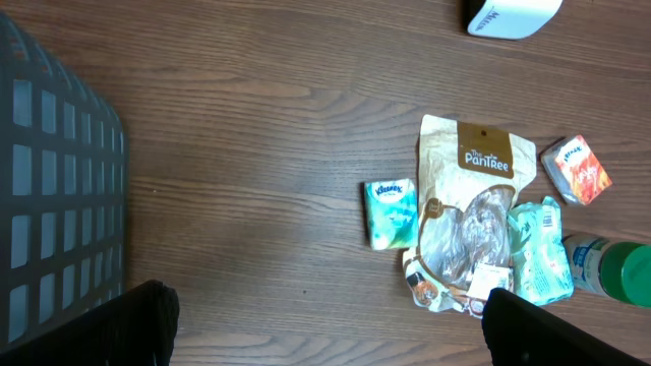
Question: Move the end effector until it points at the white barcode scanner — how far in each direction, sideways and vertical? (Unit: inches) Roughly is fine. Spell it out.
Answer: Right: eight inches and up: three inches.

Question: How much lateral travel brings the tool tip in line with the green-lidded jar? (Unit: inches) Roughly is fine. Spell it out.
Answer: Right: twelve inches.

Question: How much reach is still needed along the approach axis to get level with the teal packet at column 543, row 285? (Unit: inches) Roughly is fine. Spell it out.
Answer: Nine inches.

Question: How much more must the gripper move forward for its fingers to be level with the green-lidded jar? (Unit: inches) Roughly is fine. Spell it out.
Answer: Eight inches.

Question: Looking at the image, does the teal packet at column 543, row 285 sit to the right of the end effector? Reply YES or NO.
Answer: YES.

